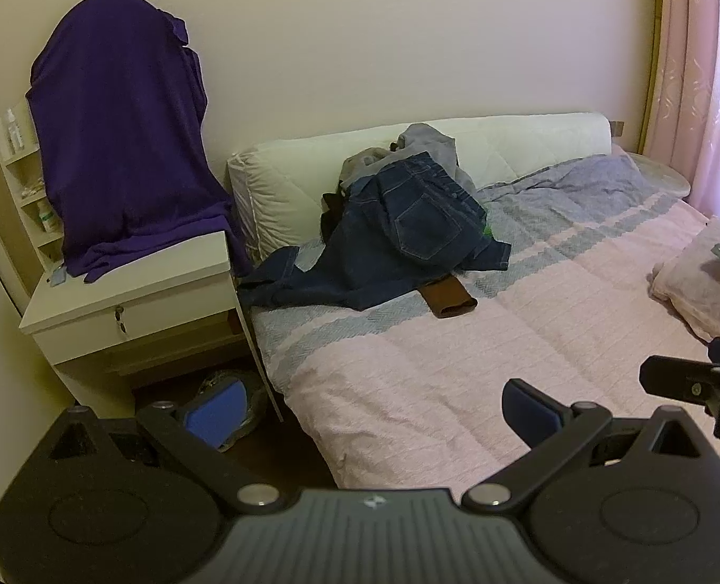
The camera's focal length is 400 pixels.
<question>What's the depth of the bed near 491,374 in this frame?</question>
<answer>0.667 m.</answer>
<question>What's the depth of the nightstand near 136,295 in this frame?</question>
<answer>0.776 m.</answer>
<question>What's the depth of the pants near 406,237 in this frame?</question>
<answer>0.798 m.</answer>
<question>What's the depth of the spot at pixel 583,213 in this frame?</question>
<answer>1.100 m.</answer>
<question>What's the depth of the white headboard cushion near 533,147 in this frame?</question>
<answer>1.246 m.</answer>
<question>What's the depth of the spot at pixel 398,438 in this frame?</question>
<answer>0.574 m.</answer>
